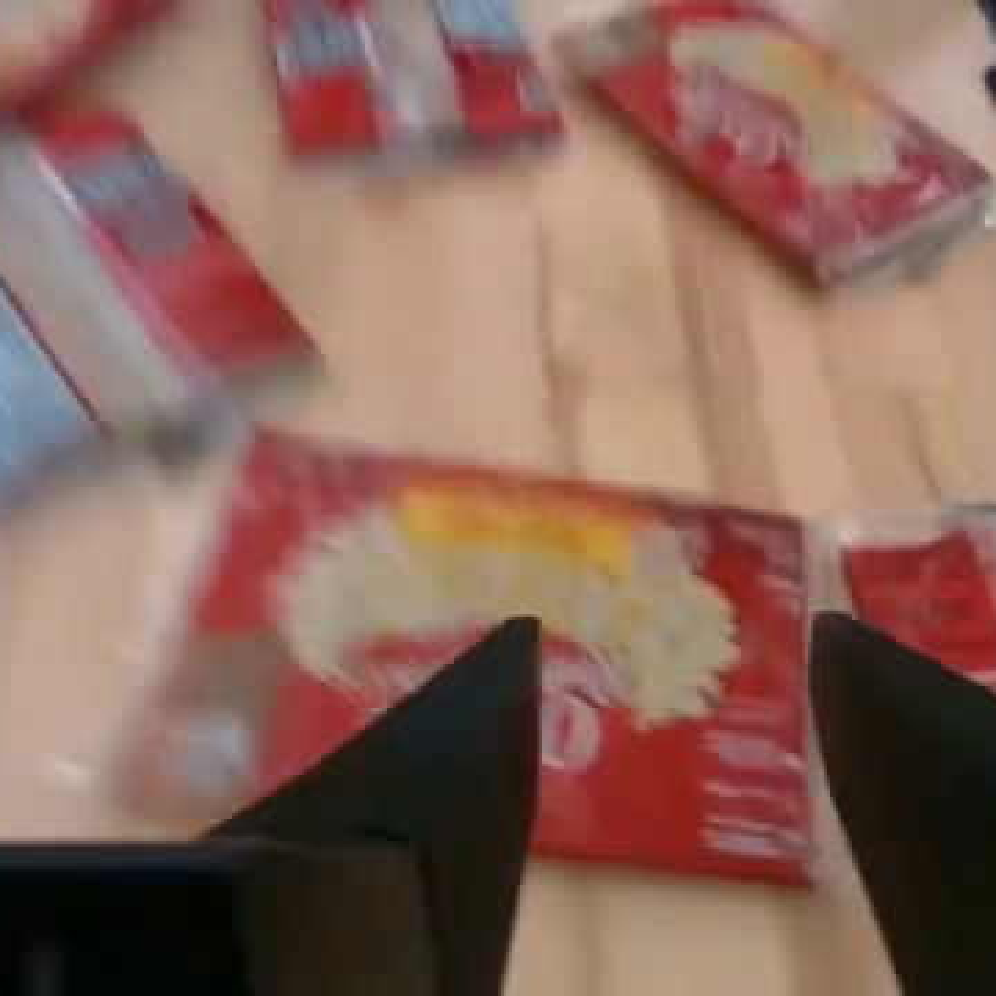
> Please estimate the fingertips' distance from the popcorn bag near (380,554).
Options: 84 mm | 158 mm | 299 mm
158 mm
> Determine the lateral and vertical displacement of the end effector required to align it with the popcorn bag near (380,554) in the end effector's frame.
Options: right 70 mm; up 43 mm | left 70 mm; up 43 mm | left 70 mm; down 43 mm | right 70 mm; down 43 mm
left 70 mm; down 43 mm
